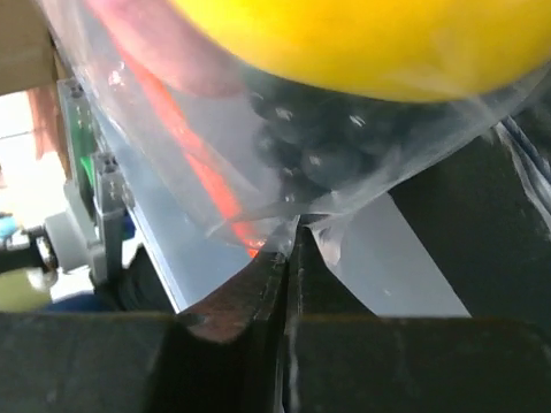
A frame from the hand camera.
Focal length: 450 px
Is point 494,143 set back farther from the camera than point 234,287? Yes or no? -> Yes.
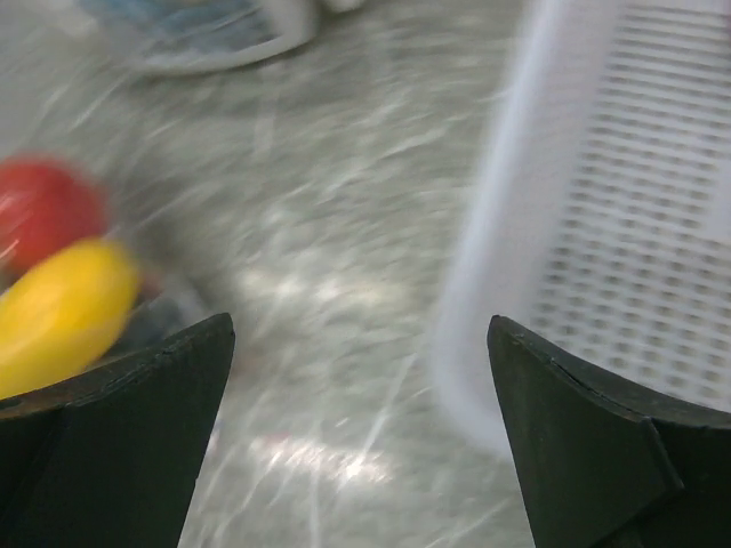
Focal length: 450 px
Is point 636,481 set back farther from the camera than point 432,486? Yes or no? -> No.
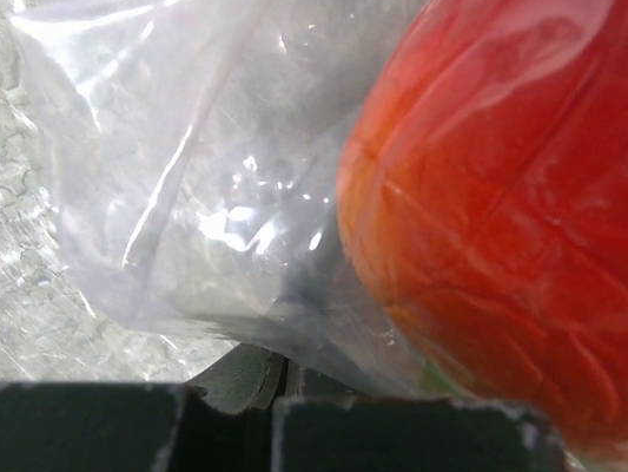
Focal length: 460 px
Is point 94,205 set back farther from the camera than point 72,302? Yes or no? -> No.
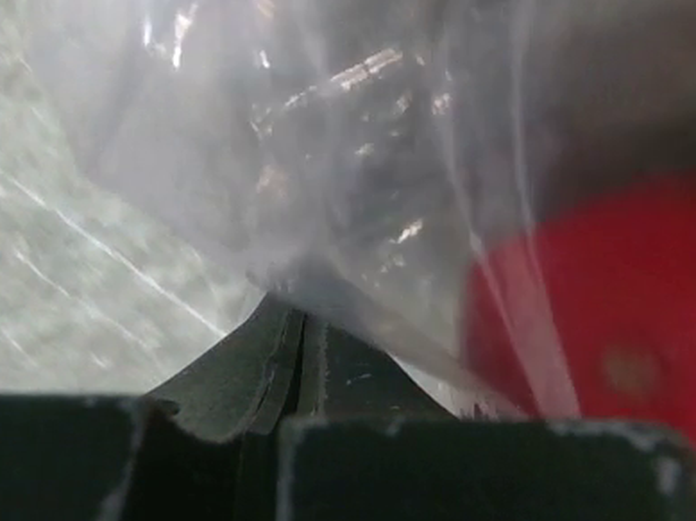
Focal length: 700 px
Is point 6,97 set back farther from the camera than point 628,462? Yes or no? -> Yes.
